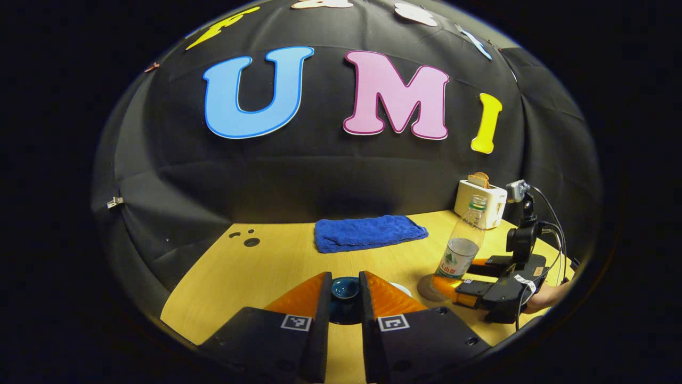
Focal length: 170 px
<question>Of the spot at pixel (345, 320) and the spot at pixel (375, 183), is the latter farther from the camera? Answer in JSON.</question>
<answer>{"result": true}</answer>
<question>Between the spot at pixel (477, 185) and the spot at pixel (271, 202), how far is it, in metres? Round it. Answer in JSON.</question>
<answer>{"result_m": 0.75}</answer>
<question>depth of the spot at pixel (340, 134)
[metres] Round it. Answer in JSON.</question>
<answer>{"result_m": 0.45}</answer>
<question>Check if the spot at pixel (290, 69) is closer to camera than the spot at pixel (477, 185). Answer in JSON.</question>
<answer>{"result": true}</answer>
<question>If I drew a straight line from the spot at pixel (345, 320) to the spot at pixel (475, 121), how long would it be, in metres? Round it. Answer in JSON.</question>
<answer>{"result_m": 0.77}</answer>
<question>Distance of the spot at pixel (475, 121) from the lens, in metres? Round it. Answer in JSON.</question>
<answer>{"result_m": 0.47}</answer>
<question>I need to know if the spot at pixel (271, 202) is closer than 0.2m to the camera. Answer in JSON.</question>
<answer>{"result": false}</answer>
